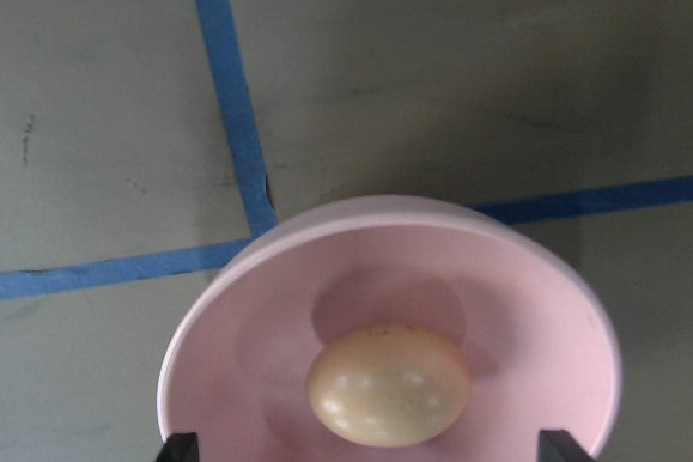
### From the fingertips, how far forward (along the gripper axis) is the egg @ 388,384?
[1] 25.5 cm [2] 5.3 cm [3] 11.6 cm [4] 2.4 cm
[4]

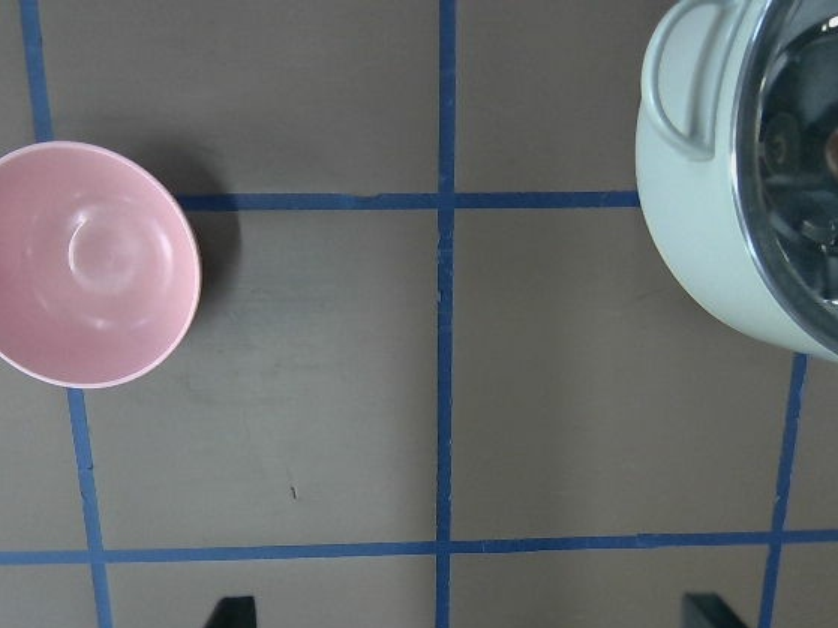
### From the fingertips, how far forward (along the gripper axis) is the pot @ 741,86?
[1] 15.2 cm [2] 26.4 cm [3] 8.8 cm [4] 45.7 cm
[1]

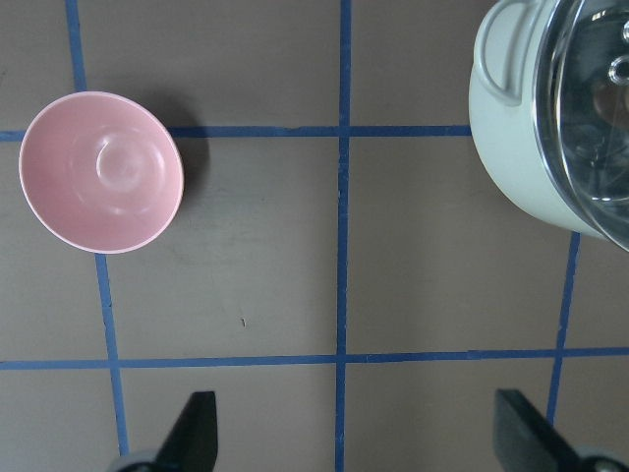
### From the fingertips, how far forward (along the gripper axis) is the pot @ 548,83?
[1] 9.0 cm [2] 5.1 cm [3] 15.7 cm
[3]

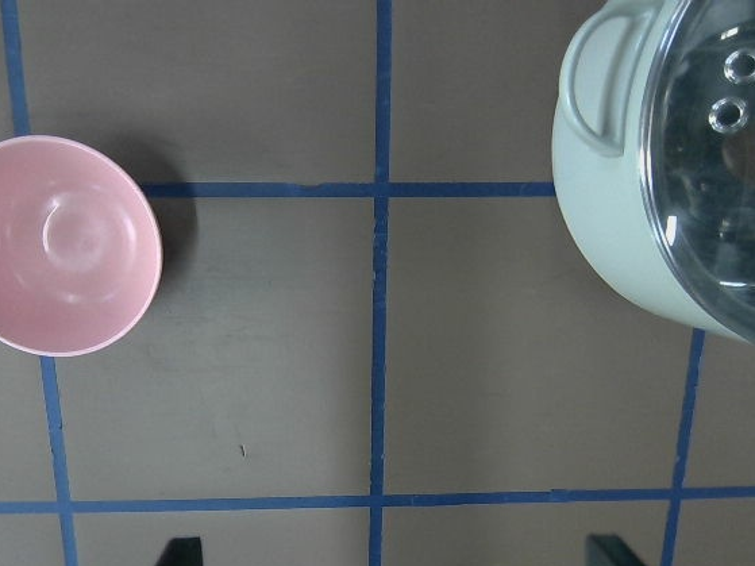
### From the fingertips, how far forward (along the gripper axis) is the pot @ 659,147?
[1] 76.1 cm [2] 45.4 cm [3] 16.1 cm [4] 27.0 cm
[3]

